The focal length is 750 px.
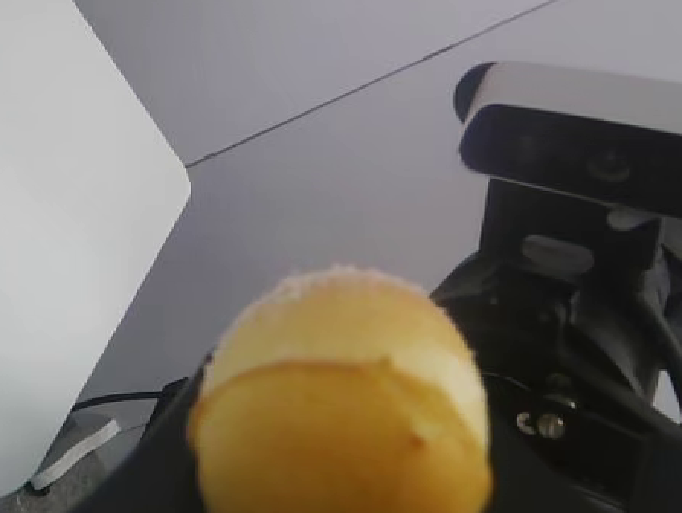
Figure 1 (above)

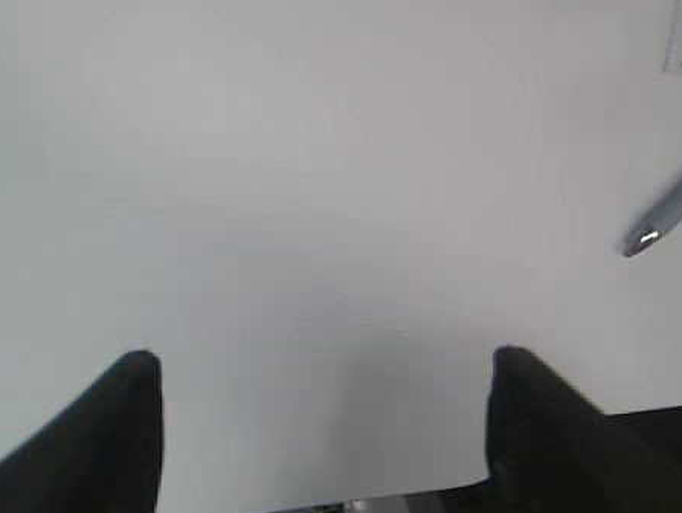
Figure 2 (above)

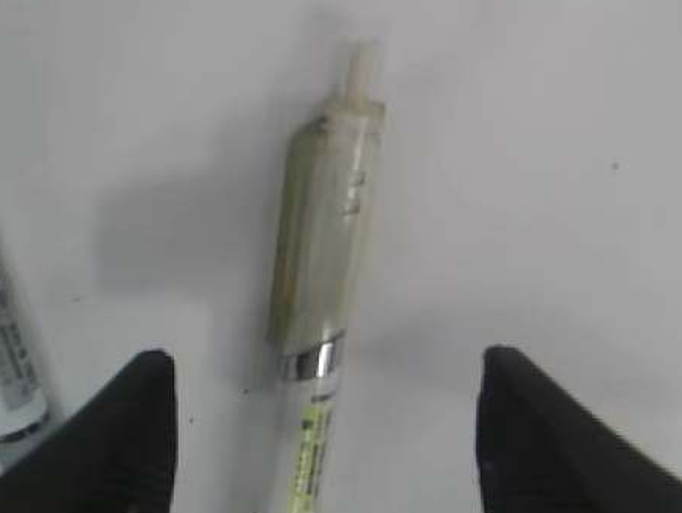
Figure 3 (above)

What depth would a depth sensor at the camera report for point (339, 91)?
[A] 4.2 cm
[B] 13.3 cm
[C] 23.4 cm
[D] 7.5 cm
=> [B] 13.3 cm
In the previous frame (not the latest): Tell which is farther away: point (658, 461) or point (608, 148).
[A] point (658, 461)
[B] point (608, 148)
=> [B] point (608, 148)
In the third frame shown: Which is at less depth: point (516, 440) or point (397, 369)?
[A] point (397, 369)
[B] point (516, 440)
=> [B] point (516, 440)
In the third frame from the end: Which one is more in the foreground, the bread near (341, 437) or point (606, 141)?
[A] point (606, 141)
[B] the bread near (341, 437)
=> [B] the bread near (341, 437)
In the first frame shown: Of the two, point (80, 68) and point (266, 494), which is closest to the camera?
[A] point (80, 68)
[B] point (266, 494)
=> [B] point (266, 494)
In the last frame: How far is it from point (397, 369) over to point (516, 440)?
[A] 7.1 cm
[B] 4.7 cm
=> [B] 4.7 cm
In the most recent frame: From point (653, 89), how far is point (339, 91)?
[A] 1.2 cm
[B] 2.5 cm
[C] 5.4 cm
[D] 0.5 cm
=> [C] 5.4 cm
